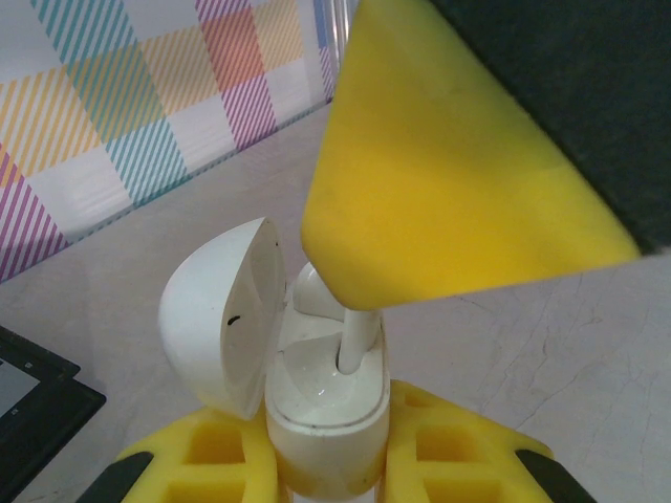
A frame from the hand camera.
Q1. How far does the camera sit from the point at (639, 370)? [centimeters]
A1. Roughly 27.3 centimeters.

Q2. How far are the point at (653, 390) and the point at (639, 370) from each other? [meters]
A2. Roughly 0.015 meters.

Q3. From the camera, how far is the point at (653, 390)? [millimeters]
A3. Roughly 262 millimeters.

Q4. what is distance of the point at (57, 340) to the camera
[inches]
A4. Roughly 13.9 inches.

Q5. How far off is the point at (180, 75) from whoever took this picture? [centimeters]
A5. Roughly 52.0 centimeters.

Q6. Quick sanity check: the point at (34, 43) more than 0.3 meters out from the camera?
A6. Yes.

